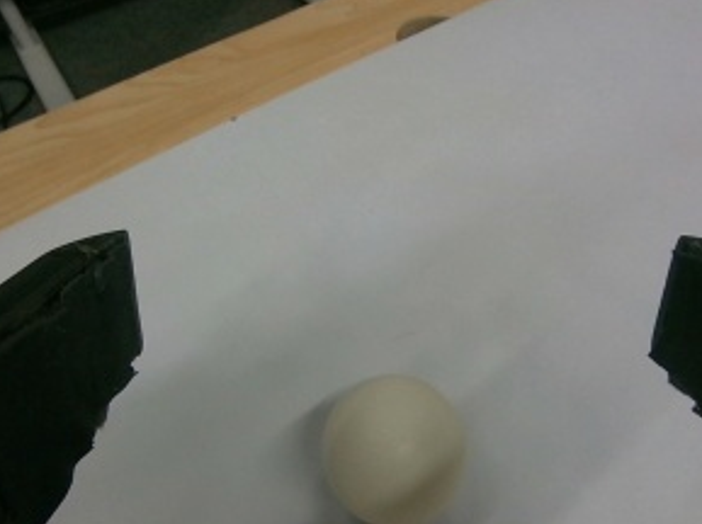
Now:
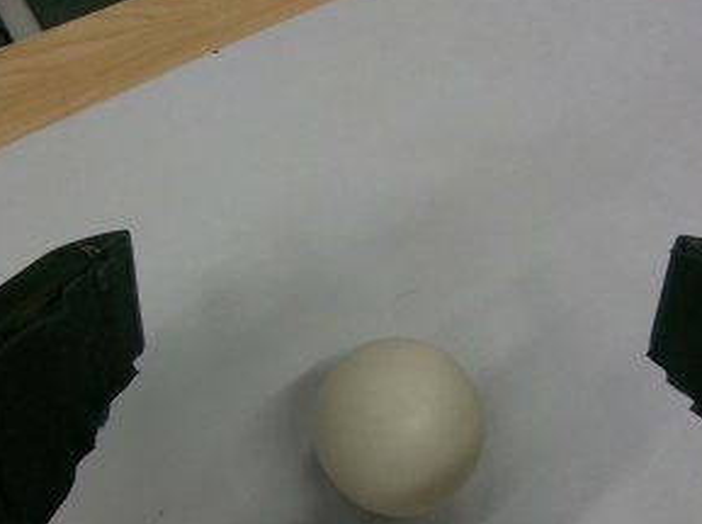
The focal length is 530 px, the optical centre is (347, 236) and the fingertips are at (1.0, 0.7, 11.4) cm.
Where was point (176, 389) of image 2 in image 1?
[191, 423]
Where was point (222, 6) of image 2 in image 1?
[238, 73]
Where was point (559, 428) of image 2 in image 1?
[541, 442]
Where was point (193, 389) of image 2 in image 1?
[207, 422]
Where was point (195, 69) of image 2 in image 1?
[216, 134]
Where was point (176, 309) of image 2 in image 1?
[189, 350]
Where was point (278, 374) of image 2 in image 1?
[289, 409]
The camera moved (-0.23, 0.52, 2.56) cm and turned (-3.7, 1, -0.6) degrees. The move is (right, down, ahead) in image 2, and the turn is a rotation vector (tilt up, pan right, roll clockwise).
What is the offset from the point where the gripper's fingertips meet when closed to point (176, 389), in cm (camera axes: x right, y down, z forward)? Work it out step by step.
Match in image 1: (191, 423)
Lens distortion: small
Corrected for the turn = (191, 423) rotated by (3.7, -1, 0.6) degrees = (182, 385)
Parallax in x = 182 − 176 = 6 px, too small to triangulate
Depth ≈ 14.9 cm
Right of the camera = (x − centre x) × depth / focal length = (176 − 347) × 14.9 / 530 = -4.8 cm
Down from the camera = (y − centre y) × depth / focal length = (389 − 236) × 14.9 / 530 = 4.3 cm
From the fingertips = (right, down, depth) − fingertips = (-4.8, 4.3, 14.9) − (1.0, 0.7, 11.4) = (-5.8, 3.6, 3.5) cm
Would the fingertips close on that exact spot? no
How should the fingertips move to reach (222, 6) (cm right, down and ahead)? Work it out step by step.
Match in image 1: (238, 73)
Lens distortion: small
Corrected for the turn = (238, 73) rotated by (3.7, -1, 0.6) degrees = (228, 33)
Parallax in y = 33 − 6 = 27 px
Pixels from centre = 33 − 236 = -203 px
Depth = (focal length × move down − pixels from centre × move ahead) / parallax = (530 × 0.52 − (-203) × 2.56) / 27 = (275.6 − (-519.68)) / 27 = 795.28 / 27 = 29.5 cm
Right of the camera ≈ -7.0 cm
Down from the camera ≈ -13.0 cm
From the fingertips = (right, down, depth) − fingertips = (-7.0, -13.0, 29.5) − (1.0, 0.7, 11.4) = (-8.0, -13.7, 18.1) cm
Would the fingertips close on that exact spot? no
